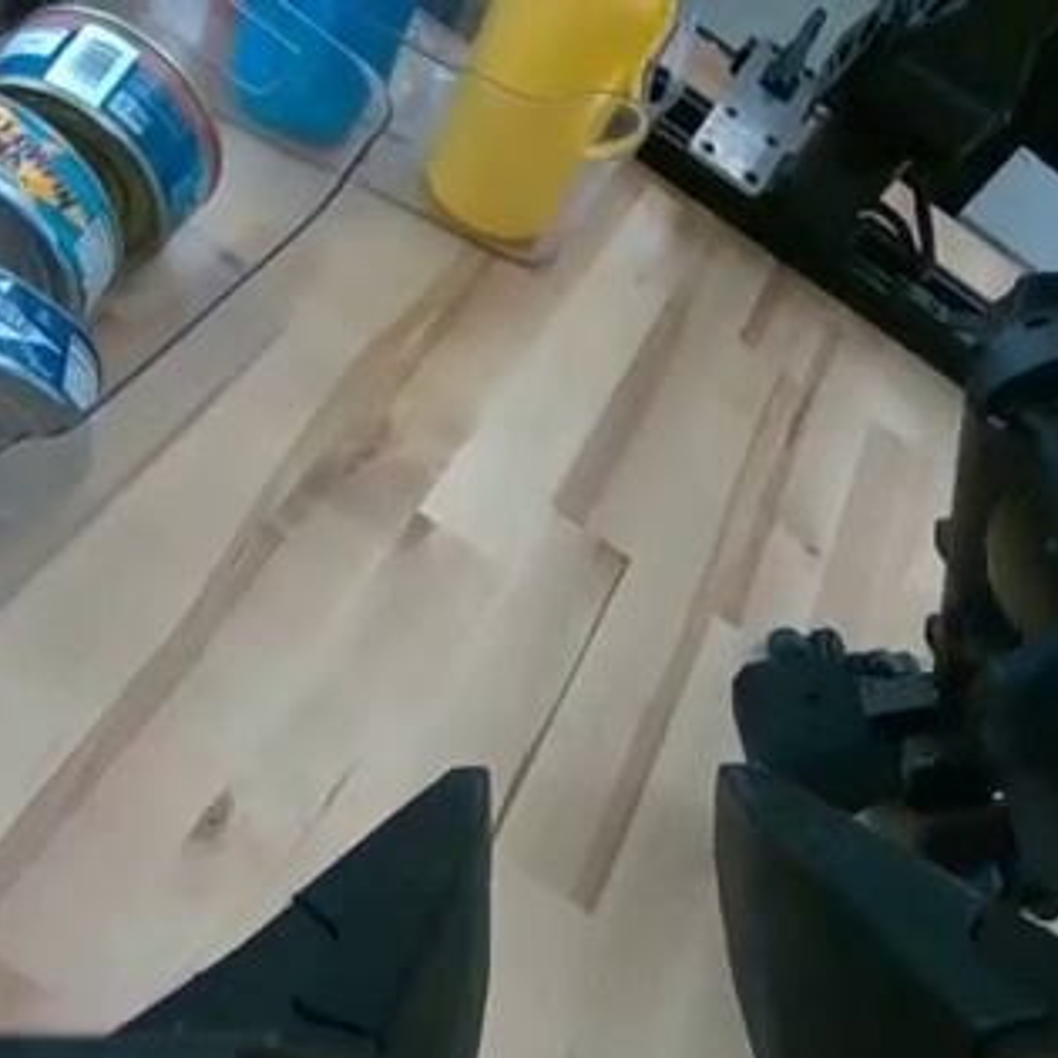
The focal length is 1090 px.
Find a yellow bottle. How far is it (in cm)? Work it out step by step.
Location: (565, 52)
Edges: (469, 75), (638, 141)
Size in the image = √((638 - 469)² + (141 - 75)²) = 181 px
True size ≈ 8.3 cm
Depth = focal length · true size / size in the image = 1090 · 8.3 / 181 = 50.0 cm
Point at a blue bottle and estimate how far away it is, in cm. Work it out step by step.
Location: (297, 78)
Edges: (233, 72), (391, 72)
Size in the image = 391 - 233 = 158 px
True size ≈ 7.3 cm
Depth = focal length · true size / size in the image = 1090 · 7.3 / 158 = 50.4 cm
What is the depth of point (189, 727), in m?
0.356
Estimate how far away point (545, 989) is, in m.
0.360
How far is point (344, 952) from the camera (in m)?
0.067
